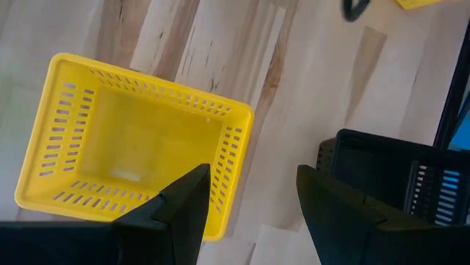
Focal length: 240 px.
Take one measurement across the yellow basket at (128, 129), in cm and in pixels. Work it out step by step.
Real size ≈ 15.3 cm
Opposite edges: (33, 127), (237, 182)
Apparent size = √((237 - 33)² + (182 - 127)²) = 211 px
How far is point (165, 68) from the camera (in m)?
0.235
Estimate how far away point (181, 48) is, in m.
0.236
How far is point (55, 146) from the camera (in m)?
0.189
